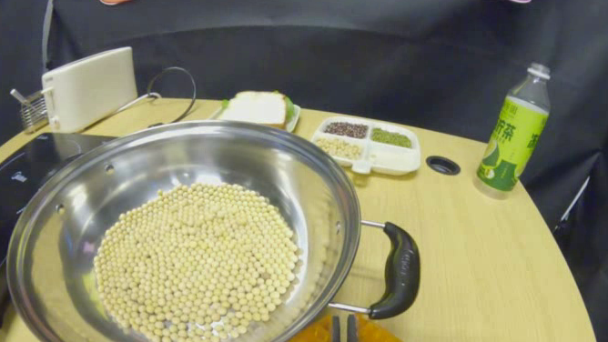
Could you check which is nearer to the camera, pixel x=400, y=21 or pixel x=276, y=277? Tell me briefly.
Answer: pixel x=276, y=277
Could you check which is nearer to the camera, pixel x=466, y=195 or pixel x=177, y=320? Tell me briefly.
Answer: pixel x=177, y=320
Could you check which is nearer to the camera, pixel x=439, y=230 or pixel x=306, y=201? Tell me briefly.
Answer: pixel x=306, y=201
